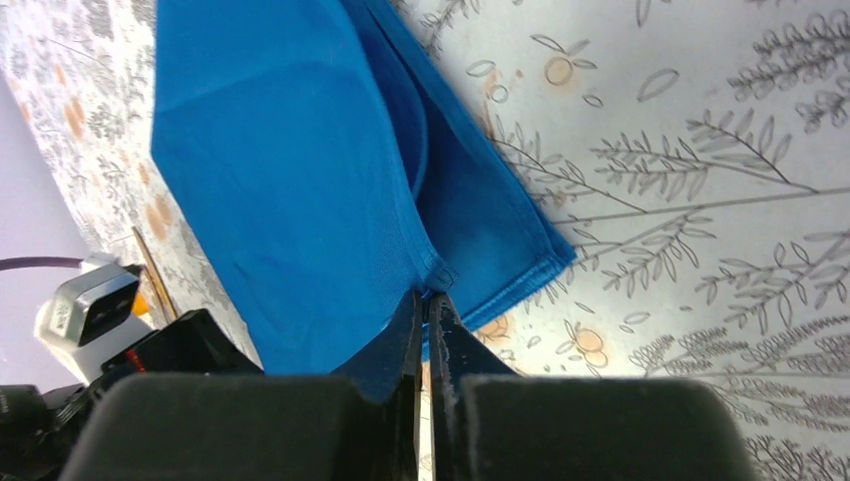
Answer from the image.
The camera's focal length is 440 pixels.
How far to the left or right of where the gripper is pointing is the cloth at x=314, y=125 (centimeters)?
Left by 5.8 cm
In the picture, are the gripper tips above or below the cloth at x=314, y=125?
Below
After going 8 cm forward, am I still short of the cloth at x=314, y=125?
Yes
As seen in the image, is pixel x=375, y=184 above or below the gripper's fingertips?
Above
